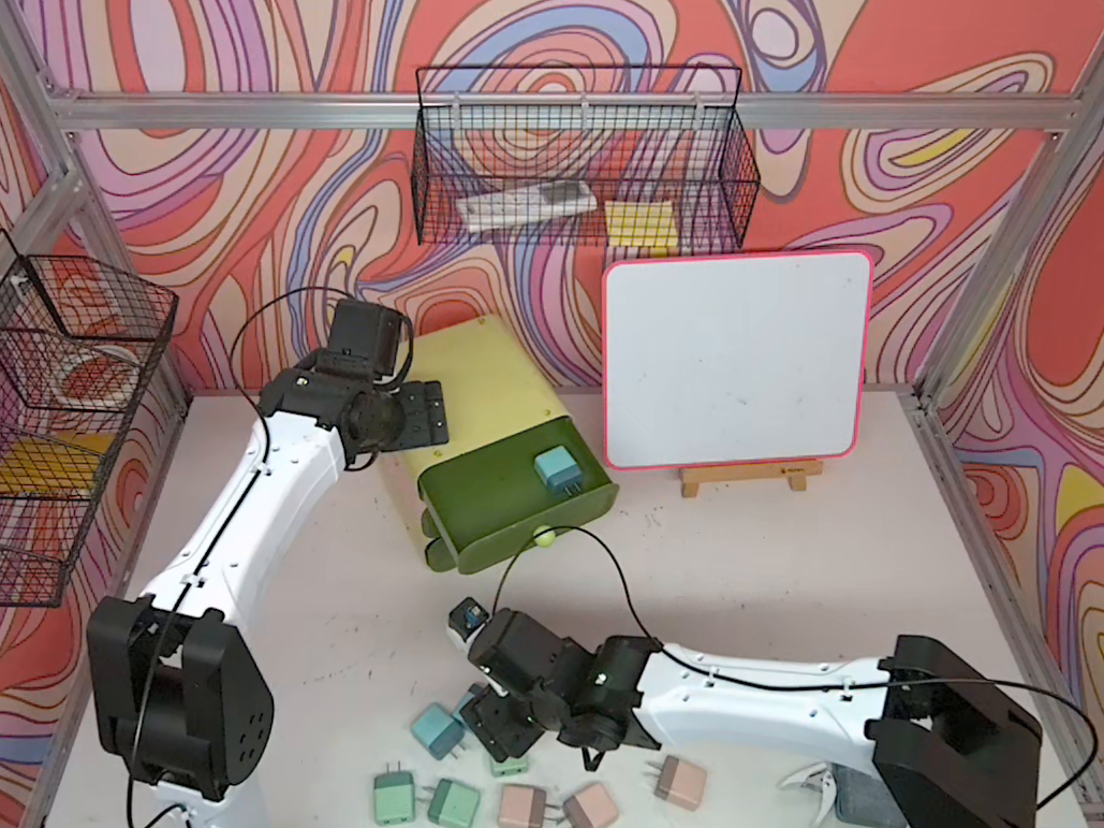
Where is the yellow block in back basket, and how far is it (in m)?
(660, 235), 0.844 m
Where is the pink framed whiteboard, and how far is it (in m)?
(710, 359), 1.023 m
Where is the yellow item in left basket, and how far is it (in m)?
(59, 466), 0.729 m
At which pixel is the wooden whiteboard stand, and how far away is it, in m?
(798, 469), 1.062 m
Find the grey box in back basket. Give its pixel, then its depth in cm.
(532, 204), 90.8 cm
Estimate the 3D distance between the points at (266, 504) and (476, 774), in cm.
46.4
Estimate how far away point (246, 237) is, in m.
1.05
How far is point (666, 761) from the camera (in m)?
0.85
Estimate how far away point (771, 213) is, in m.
1.03
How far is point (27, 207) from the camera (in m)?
0.89
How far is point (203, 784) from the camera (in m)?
0.50
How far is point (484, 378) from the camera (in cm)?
95.5
